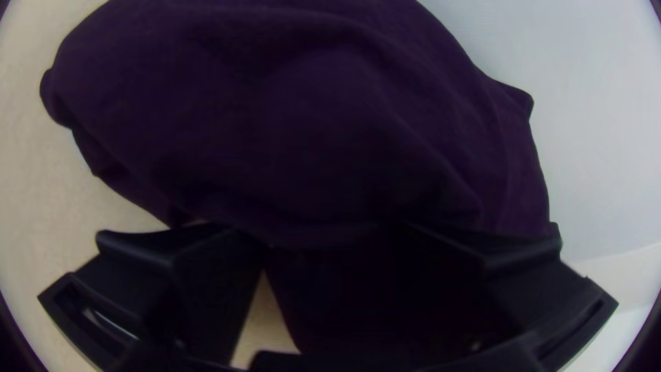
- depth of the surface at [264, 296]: 88 millimeters.
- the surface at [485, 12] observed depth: 227 millimeters.
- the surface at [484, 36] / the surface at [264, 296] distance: 385 millimeters.
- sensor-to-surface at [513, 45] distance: 235 millimeters.
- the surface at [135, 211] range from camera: 74 millimeters.
